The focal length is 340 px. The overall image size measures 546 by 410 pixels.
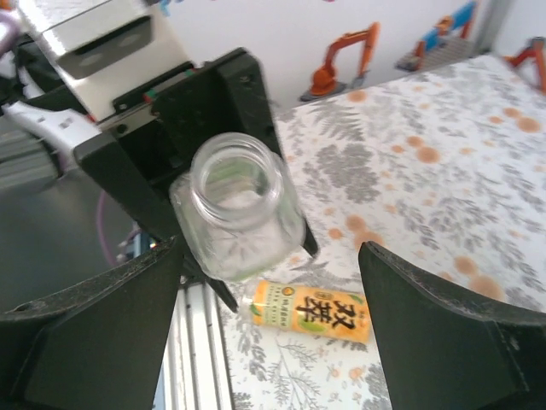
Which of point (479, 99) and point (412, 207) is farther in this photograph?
point (479, 99)

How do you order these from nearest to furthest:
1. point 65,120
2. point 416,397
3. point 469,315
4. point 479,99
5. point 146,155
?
point 469,315
point 416,397
point 146,155
point 65,120
point 479,99

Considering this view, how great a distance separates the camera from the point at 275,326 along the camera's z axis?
0.455 m

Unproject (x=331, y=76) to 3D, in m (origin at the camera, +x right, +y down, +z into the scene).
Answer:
(0.135, -0.302, 0.795)

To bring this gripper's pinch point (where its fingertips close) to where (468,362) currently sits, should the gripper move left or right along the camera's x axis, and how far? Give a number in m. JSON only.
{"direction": "right", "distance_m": 0.040}

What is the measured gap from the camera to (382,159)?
0.634 metres

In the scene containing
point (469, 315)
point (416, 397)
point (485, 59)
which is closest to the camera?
point (469, 315)

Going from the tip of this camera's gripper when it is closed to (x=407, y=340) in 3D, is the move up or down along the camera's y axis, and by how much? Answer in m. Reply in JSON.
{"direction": "down", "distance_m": 0.020}

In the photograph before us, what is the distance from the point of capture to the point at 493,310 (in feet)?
0.237

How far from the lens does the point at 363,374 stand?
1.433 ft

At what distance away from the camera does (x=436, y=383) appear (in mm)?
79

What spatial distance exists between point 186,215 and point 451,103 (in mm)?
709

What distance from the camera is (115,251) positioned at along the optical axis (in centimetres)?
60.5

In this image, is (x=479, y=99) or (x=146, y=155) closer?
(x=146, y=155)

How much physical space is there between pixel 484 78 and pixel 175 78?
770 millimetres

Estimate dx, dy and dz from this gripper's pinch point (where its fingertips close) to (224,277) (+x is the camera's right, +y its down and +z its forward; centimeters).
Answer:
(-2.1, 1.4, 0.2)

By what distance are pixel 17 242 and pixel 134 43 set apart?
68.7 centimetres

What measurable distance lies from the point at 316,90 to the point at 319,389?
0.644 m

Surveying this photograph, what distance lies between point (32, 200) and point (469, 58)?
1.024 m

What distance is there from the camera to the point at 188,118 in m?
0.188

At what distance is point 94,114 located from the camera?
6.79 inches

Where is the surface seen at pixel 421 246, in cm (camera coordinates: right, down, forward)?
(23.0, 6.7, 52.5)

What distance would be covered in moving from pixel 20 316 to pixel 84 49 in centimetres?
10.6

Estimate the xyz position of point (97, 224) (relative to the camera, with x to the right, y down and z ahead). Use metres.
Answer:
(-0.343, 0.040, 0.647)

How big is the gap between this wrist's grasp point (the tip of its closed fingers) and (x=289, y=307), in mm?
314

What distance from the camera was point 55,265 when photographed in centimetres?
60.7
